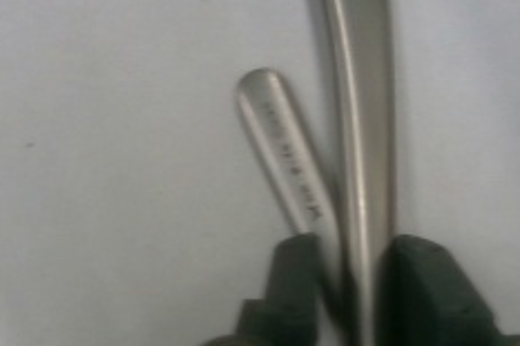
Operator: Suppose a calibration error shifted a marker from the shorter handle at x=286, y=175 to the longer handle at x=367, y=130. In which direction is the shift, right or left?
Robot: right
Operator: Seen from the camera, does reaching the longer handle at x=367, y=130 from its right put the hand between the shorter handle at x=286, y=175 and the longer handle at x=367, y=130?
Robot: no
